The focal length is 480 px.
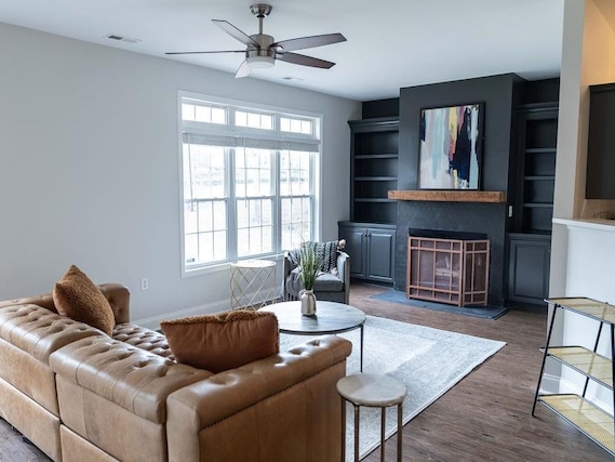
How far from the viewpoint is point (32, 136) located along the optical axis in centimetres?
383

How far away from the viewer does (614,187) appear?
3263 millimetres

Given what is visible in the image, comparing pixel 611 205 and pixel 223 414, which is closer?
pixel 223 414

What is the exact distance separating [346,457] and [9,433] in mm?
1992

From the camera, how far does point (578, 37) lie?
10.5ft

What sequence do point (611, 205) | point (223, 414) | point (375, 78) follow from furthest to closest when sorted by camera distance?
point (375, 78)
point (611, 205)
point (223, 414)

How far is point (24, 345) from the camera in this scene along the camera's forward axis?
8.14ft

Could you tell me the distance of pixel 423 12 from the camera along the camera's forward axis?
11.4ft

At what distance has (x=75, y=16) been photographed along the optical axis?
11.5 ft

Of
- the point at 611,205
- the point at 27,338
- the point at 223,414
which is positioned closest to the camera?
the point at 223,414

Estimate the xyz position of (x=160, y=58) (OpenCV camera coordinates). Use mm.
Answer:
(-1452, -1697, 4703)

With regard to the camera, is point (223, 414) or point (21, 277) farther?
point (21, 277)

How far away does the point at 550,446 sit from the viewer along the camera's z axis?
2.75 meters

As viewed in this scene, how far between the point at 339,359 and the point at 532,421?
157cm

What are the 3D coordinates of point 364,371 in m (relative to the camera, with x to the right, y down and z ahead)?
(0.45, 1.10, 3.74)

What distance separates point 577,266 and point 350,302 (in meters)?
3.14

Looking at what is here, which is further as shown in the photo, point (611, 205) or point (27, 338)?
point (611, 205)

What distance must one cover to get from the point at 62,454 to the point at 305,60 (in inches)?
116

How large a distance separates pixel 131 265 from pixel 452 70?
13.2ft

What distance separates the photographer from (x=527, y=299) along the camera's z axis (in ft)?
18.7

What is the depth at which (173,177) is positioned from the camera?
193 inches

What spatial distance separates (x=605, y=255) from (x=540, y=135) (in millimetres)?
3394

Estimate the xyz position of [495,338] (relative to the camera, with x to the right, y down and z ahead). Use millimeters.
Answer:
(1826, 1040, 4693)
